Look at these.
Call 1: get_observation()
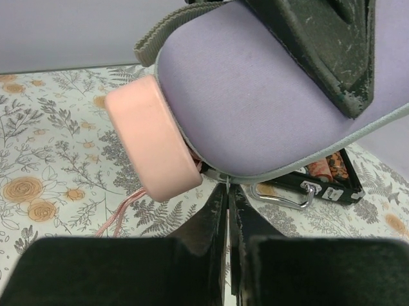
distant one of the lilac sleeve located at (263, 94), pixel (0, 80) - Pixel (0, 80)
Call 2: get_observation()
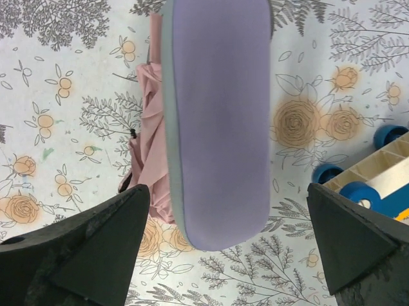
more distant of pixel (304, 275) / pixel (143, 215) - Pixel (304, 275)
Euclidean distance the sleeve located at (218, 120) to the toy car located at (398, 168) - 137 mm
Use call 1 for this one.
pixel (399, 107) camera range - 111 mm
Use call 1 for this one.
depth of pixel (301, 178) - 432 mm
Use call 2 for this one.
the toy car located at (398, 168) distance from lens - 188 mm
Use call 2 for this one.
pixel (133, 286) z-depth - 265 mm
